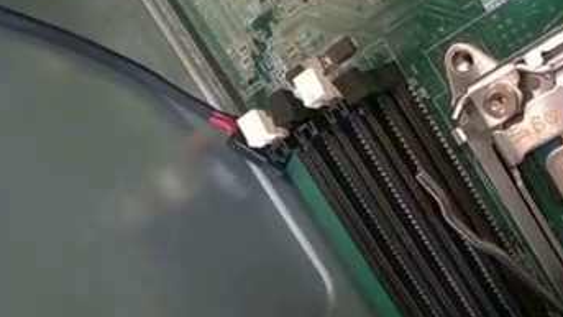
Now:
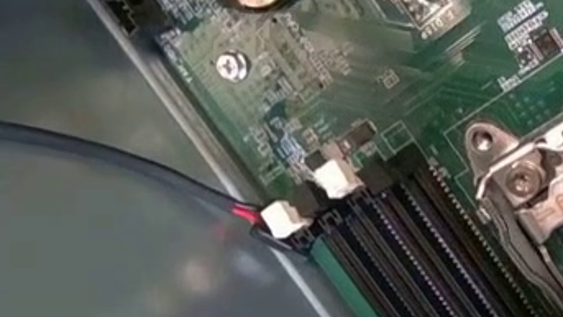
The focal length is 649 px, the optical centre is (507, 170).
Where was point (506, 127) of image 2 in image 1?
[487, 48]
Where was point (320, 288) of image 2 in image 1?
[295, 205]
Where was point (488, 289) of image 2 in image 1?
[460, 214]
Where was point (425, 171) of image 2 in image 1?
[404, 90]
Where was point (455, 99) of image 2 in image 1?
[438, 17]
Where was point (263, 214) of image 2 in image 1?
[239, 122]
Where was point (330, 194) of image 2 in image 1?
[307, 104]
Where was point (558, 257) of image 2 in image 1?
[531, 181]
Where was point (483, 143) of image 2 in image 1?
[463, 64]
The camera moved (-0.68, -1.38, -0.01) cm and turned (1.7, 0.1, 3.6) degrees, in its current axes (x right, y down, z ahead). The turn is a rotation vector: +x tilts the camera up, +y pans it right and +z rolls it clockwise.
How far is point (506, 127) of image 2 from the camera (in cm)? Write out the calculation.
Same point in image 1: (487, 48)
Lens distortion: small
With the camera's turn undone = (487, 48) rotated by (-1.7, -0.1, -3.6) degrees = (479, 69)
Disparity in y = 69 - 127 = -58 px
Pixels from centre = 69 - 170 = -101 px
Depth = (focal length * move down - pixels from centre * move ahead) / disparity = (649 * (-1.38) - (-101) * (-0.01)) / (-58) = (-895.62 - 1.01) / (-58) = -896.63 / (-58) = 15.5 cm
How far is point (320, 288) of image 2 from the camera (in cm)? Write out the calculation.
Same point in image 1: (295, 205)
Lens distortion: small
With the camera's turn undone = (295, 205) rotated by (-1.7, -0.1, -3.6) degrees = (296, 238)
Disparity in y = 238 - 288 = -50 px
Pixels from centre = 238 - 170 = 68 px
Depth = (focal length * move down - pixels from centre * move ahead) / disparity = (649 * (-1.38) - 68 * (-0.01)) / (-50) = (-895.62 - (-0.68)) / (-50) = -894.94 / (-50) = 17.9 cm
